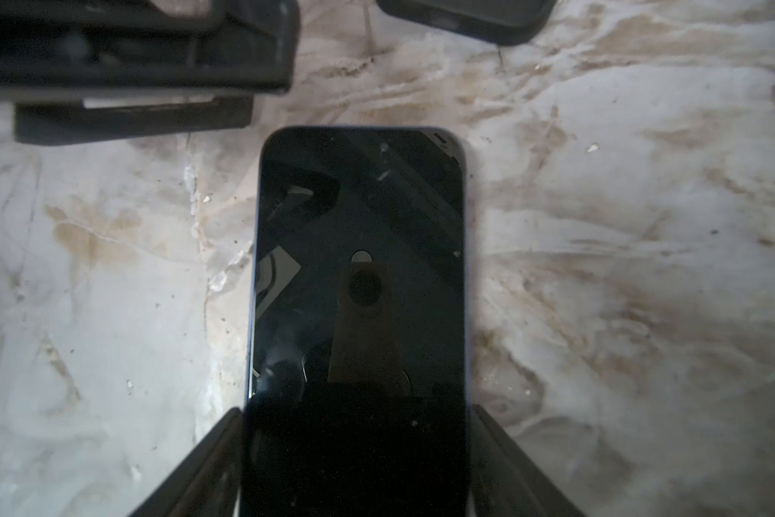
Required end-effector translation to the phone near (x=357, y=406)? I need it in centimetres.
0.1 cm to the right, 0.5 cm up, 0.1 cm forward.

